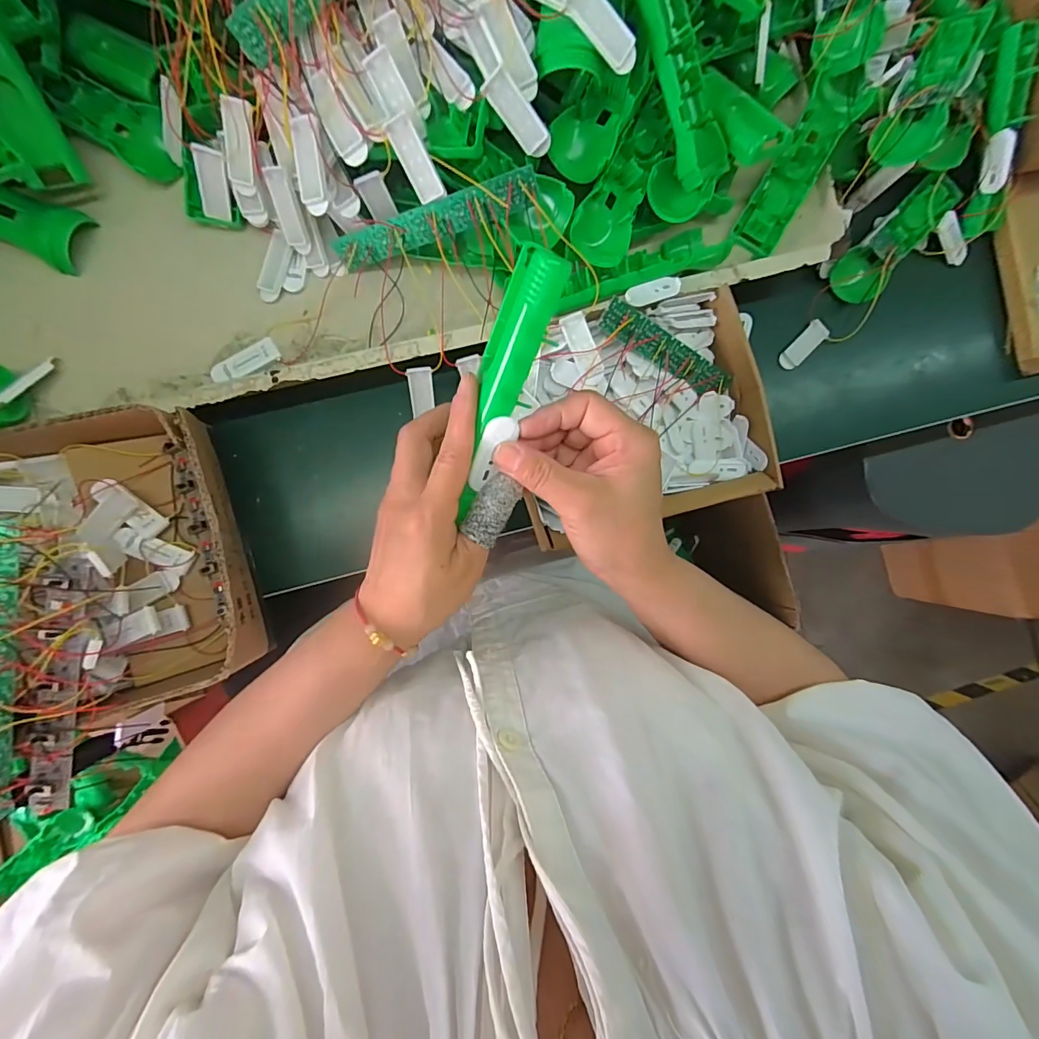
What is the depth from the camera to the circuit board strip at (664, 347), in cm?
39.6
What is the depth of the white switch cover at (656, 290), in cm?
38.8
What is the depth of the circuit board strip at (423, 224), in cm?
35.7
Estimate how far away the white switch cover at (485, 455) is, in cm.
25.2
